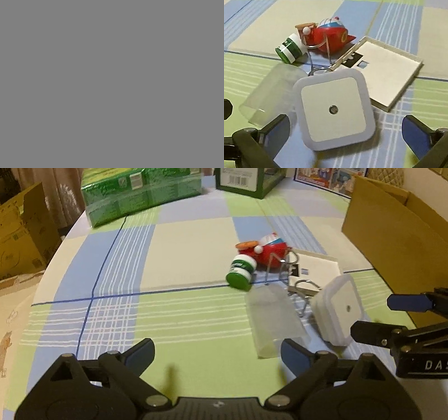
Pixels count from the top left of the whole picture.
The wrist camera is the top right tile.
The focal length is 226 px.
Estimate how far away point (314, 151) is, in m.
0.20
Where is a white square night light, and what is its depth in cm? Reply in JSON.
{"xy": [333, 108], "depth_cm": 18.7}
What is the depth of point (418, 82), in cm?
25.0
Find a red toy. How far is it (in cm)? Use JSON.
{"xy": [330, 34], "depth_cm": 27.1}
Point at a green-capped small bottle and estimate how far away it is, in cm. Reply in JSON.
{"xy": [289, 52], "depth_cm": 27.9}
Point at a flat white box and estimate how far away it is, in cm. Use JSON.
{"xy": [383, 68], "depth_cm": 26.9}
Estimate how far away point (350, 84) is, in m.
0.19
